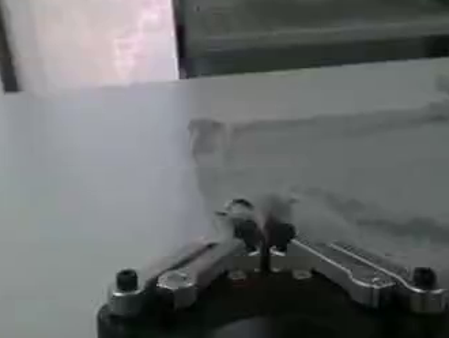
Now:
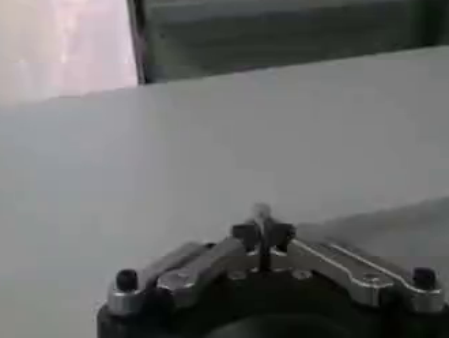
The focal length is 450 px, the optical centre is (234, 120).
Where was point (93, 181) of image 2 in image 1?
[137, 120]
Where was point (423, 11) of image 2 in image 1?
[432, 50]
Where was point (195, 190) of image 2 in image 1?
[190, 124]
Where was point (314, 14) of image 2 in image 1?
[333, 50]
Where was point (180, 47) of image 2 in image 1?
[217, 75]
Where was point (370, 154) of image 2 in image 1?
[292, 113]
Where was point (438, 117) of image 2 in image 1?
[344, 99]
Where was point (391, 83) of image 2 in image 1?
[327, 83]
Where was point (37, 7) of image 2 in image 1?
[105, 41]
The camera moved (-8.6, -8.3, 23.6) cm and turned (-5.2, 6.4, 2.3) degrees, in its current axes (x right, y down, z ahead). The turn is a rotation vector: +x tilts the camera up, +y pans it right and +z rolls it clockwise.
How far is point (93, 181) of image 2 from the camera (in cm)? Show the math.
In image 1: (137, 120)
Lens distortion: small
With the camera's turn undone = (137, 120) rotated by (5.2, -6.4, -2.3) degrees = (82, 83)
Shift in y = 83 - 181 = -98 px
Pixels from centre = 83 - 120 = -37 px
Depth = (focal length · move down - pixels from centre · move ahead) / shift = (450 · (-8.3) - (-37) · 23.6) / (-98) = (-3735 - (-873.2)) / (-98) = -2861.8 / (-98) = 29.2 cm
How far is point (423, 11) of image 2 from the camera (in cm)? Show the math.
In image 1: (432, 50)
Lens distortion: small
With the camera's turn undone = (432, 50) rotated by (5.2, -6.4, -2.3) degrees = (374, 4)
Shift in x = 374 - 423 = -49 px
Pixels from centre = 374 - 234 = 140 px
Depth = (focal length · move right - pixels from centre · move ahead) / shift = (450 · (-8.6) - 140 · 23.6) / (-49) = (-3870 - 3304) / (-49) = -7174 / (-49) = 146.4 cm
